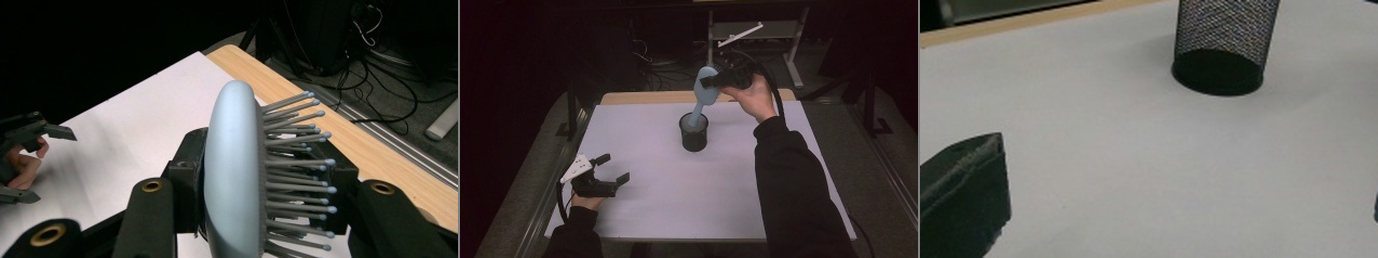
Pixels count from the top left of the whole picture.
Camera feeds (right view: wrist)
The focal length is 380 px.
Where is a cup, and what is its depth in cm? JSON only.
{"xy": [1230, 21], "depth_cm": 28.2}
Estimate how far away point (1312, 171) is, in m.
0.245
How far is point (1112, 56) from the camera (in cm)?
36.5
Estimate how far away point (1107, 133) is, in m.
0.263
